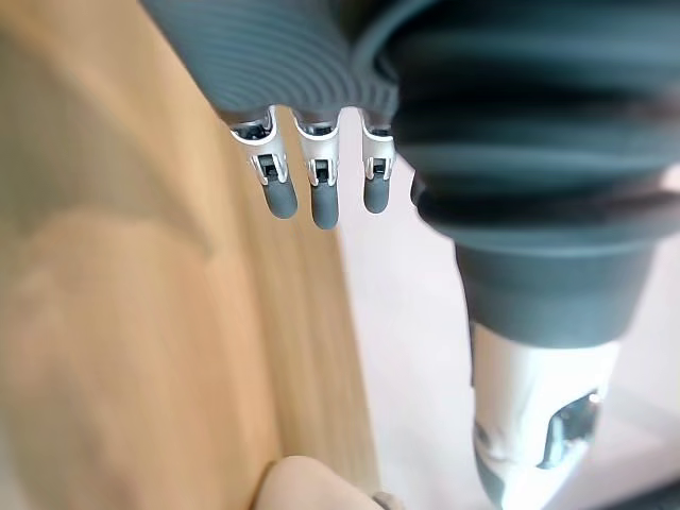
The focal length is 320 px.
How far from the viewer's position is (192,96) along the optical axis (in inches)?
7.79

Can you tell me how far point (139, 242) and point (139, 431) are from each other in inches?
1.89

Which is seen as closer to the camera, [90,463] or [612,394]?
[90,463]

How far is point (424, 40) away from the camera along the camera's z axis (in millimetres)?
46

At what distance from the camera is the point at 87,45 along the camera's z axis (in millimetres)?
145

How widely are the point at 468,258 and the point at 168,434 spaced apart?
0.10 meters

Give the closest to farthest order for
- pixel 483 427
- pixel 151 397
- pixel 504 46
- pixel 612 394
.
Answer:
pixel 504 46, pixel 483 427, pixel 151 397, pixel 612 394

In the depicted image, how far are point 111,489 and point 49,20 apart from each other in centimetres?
17.6

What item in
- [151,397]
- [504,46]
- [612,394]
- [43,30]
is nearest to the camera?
[504,46]

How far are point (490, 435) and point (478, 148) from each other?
5.3 centimetres

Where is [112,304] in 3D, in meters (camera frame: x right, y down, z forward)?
(-0.057, 0.010, 0.077)

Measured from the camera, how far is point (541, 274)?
47 mm

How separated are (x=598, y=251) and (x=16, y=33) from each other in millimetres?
138

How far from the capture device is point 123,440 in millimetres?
73

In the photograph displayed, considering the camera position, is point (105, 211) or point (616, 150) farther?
point (105, 211)

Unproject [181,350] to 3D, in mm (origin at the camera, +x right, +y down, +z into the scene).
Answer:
(-71, 37, 136)

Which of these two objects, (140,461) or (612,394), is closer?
(140,461)

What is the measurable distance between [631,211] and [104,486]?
110 millimetres

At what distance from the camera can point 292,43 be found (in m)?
0.06

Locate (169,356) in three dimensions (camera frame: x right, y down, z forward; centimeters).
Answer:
(-5.8, 3.0, 10.4)

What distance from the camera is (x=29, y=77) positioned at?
0.07m

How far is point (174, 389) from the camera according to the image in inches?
5.01

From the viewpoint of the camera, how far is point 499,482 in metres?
0.07
